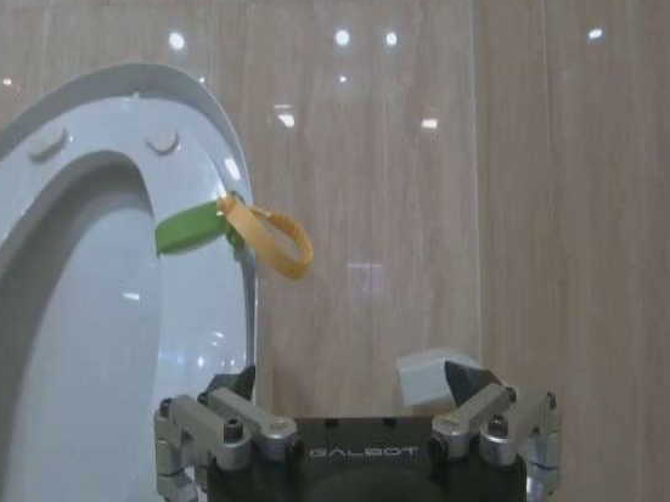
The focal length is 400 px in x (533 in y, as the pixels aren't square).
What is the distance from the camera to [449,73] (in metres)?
0.701

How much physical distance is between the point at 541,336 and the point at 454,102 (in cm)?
36.6

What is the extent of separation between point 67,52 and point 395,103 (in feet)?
2.108

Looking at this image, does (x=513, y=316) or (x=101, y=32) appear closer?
(x=513, y=316)

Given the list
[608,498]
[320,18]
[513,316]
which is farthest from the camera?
[320,18]

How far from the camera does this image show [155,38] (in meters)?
0.760

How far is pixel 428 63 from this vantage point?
2.317 feet

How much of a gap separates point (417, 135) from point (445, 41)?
0.472ft

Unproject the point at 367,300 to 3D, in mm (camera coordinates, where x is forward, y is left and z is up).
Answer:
(661, -57, -62)

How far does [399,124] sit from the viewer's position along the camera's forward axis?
2.277 feet

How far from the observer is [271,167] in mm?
705

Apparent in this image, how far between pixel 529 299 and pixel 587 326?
0.397 feet

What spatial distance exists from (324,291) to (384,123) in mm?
246

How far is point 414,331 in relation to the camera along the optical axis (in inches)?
25.54

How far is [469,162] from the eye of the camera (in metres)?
0.675

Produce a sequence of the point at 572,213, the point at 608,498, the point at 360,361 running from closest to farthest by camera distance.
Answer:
the point at 608,498
the point at 572,213
the point at 360,361

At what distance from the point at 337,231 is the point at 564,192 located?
0.363 m

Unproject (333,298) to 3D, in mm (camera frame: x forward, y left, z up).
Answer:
(667, 0, -59)

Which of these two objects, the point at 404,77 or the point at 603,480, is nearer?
the point at 603,480

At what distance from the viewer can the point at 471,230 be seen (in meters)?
0.660

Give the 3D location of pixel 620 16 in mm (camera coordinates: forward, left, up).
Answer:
(320, -235, 145)

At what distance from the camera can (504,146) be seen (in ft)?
1.847

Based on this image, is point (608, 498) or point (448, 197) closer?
point (608, 498)
